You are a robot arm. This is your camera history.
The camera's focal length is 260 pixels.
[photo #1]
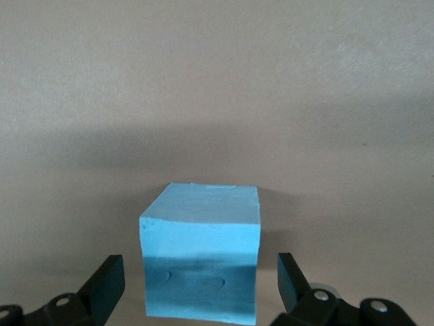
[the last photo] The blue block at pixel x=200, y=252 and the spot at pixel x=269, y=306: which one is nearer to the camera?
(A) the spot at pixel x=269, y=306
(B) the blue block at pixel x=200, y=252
(B)

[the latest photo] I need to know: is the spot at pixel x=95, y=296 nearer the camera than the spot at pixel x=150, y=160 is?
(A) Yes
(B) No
(A)

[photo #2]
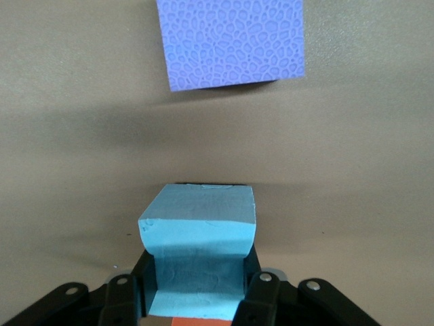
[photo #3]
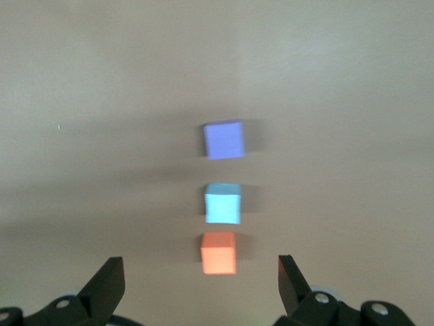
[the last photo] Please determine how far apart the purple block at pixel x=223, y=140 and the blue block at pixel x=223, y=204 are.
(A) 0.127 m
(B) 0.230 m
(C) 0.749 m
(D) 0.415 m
(A)

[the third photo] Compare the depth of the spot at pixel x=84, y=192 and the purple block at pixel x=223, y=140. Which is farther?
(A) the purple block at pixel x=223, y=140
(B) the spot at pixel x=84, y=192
(B)

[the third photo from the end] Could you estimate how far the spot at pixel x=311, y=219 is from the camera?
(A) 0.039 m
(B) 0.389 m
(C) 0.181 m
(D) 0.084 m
(C)

